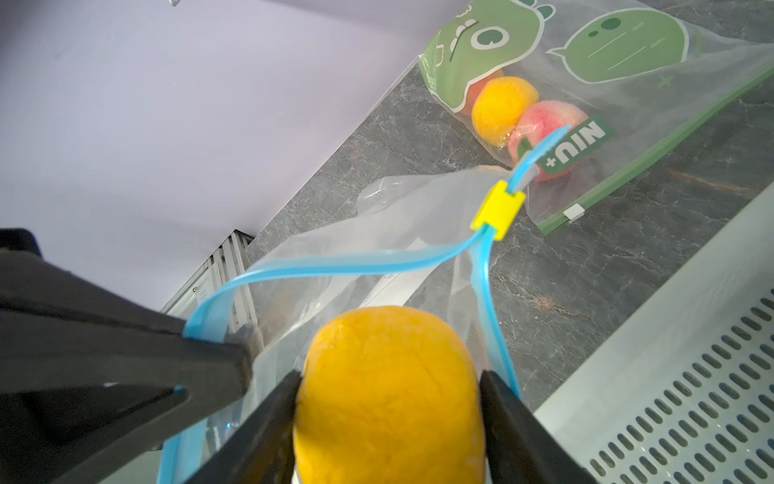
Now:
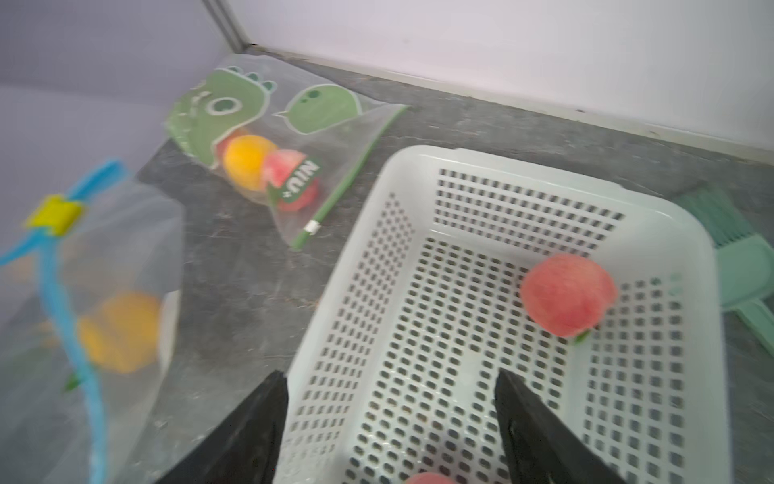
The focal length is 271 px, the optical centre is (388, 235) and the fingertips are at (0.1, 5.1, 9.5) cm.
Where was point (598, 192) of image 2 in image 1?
out of view
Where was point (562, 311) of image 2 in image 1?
out of view
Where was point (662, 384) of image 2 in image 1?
out of view
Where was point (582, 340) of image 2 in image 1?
out of view
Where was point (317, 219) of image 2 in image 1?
[584, 205]
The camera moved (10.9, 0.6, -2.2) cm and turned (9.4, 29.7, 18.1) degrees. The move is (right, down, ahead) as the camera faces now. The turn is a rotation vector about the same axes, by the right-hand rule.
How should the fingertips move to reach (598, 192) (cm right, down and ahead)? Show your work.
Same point in image 1: out of view, so can't triangulate
Depth by eye ≈ 23.0 cm
Right of the camera ≈ 17.7 cm
Down from the camera ≈ -3.4 cm
Offset = (right, down, depth) - fingertips = (17.7, -3.4, 23.0) - (0.1, 5.1, 9.5) = (17.6, -8.5, 13.5) cm
Between the fingers? no
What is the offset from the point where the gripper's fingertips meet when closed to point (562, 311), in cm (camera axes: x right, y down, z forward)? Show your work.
Same point in image 1: out of view, so can't triangulate
Depth by eye ≈ 23.6 cm
Right of the camera ≈ 15.1 cm
Down from the camera ≈ 6.2 cm
Offset = (right, down, depth) - fingertips = (15.1, 6.2, 23.6) - (0.1, 5.1, 9.5) = (15.0, 1.1, 14.1) cm
Between the fingers? no
